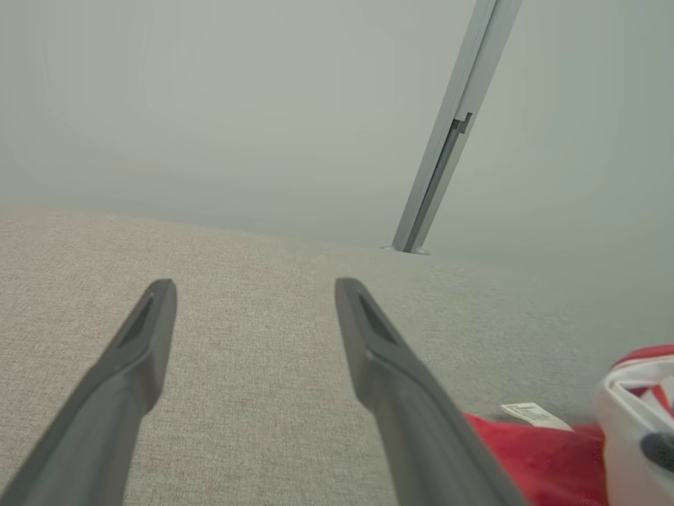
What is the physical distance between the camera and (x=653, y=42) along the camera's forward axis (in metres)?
0.73

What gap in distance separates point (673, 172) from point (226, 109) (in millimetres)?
835

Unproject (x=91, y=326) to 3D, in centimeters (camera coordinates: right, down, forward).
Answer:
(-16.7, 5.0, 24.6)

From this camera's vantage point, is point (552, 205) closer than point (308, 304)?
No

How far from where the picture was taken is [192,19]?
582 millimetres

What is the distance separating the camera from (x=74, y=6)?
537 mm

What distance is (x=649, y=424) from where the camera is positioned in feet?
0.54

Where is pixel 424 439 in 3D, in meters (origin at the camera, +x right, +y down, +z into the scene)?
(0.014, 0.030, 0.066)

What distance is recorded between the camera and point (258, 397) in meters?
0.23

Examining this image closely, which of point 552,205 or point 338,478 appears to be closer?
point 338,478

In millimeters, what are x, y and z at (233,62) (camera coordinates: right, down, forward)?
(-164, -305, 619)

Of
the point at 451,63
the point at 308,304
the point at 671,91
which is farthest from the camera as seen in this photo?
the point at 671,91

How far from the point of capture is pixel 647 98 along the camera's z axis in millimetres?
771

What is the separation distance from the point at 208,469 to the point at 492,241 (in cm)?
77.5

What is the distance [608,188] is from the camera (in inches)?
33.05

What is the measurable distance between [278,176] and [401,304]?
0.42m

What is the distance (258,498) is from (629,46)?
2.869 ft

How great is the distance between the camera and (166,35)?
58.3 centimetres

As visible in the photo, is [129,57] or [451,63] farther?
[451,63]

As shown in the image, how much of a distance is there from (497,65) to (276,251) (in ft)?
1.76

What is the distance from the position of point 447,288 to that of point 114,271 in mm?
315

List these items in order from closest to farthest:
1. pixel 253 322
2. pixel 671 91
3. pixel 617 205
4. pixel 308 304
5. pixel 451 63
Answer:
pixel 253 322 < pixel 308 304 < pixel 451 63 < pixel 671 91 < pixel 617 205

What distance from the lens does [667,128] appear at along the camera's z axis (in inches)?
31.53
